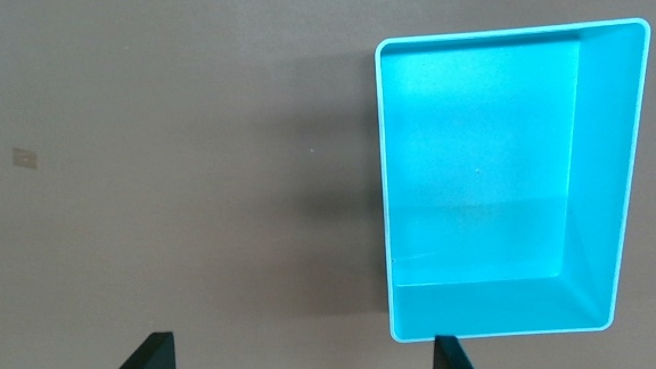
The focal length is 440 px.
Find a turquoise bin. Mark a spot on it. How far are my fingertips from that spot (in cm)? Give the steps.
Where the fingertips would meet: at (308, 346), depth ~ 16.4 cm
Turquoise bin: at (510, 126), depth ~ 50.9 cm
Forward = object depth - fingertip depth = 50.9 - 16.4 = 34.5 cm
Right of the fingertips ~ 21.1 cm
Down from the fingertips ~ -12.8 cm
Distance = sqrt(forward**2 + right**2 + down**2) = sqrt(34.5**2 + 21.1**2 + (-12.8)**2) = 42.4 cm
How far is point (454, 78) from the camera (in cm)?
49.3
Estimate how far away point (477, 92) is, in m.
0.50
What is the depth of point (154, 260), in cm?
57.4
